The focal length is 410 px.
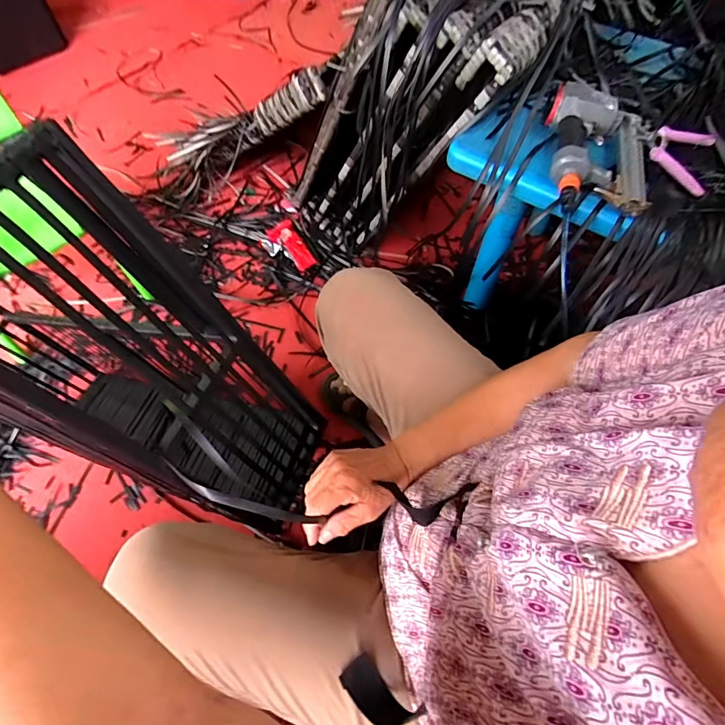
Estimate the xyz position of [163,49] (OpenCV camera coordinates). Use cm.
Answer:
(-86.0, -135.3, 177.8)

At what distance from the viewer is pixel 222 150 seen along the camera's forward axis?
4.080 feet

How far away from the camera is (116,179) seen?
1.399 meters

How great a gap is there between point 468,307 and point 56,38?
213.4 cm

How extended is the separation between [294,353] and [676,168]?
838mm

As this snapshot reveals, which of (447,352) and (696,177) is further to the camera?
(696,177)

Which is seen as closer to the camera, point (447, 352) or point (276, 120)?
point (447, 352)

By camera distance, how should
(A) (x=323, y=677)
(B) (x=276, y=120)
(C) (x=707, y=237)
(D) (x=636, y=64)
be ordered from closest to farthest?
(A) (x=323, y=677)
(C) (x=707, y=237)
(D) (x=636, y=64)
(B) (x=276, y=120)

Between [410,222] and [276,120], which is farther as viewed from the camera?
[410,222]

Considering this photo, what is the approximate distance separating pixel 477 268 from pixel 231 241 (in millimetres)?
738

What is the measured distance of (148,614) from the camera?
0.356 metres

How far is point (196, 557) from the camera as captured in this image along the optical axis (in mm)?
394

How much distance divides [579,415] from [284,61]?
6.767 ft

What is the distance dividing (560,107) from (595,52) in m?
0.266

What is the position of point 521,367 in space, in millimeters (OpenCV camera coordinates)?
(176, 5, 455)

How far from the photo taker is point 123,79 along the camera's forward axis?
5.627 feet

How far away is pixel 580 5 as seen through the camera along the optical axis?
677mm

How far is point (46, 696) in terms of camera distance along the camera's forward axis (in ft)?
0.555

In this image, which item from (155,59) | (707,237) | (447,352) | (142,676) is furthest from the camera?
(155,59)

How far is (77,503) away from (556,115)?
1.194 m

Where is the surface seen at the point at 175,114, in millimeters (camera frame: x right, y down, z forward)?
(-694, -919, 1530)

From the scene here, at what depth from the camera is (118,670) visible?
0.622ft

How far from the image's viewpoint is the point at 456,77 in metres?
0.657
